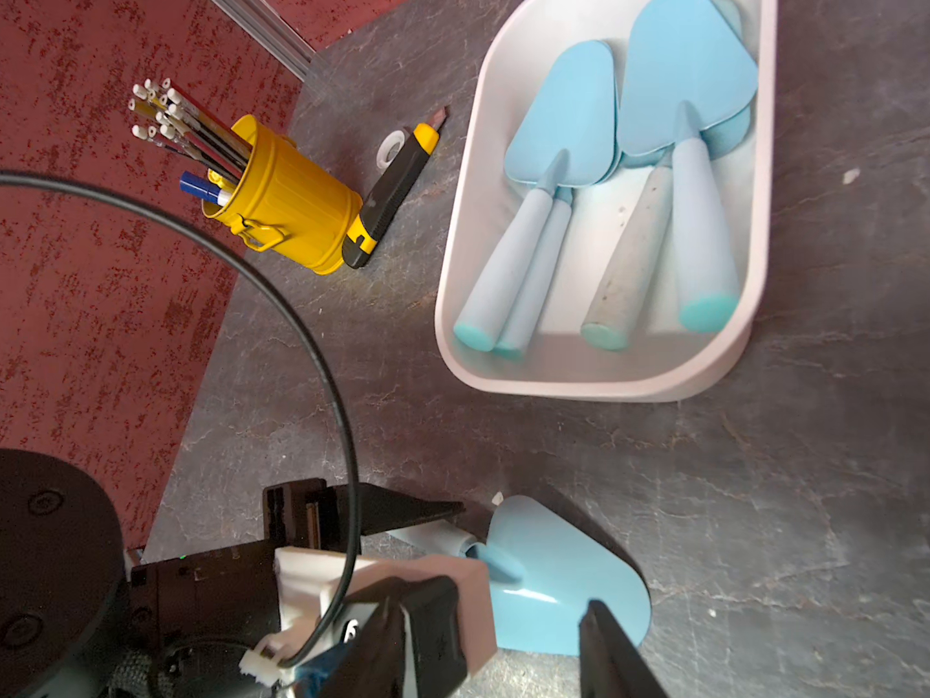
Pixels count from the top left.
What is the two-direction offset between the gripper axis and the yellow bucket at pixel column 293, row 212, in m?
The gripper should go 0.178 meters left and 0.038 meters up.
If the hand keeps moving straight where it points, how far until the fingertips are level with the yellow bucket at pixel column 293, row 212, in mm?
Roughly 353 millimeters.
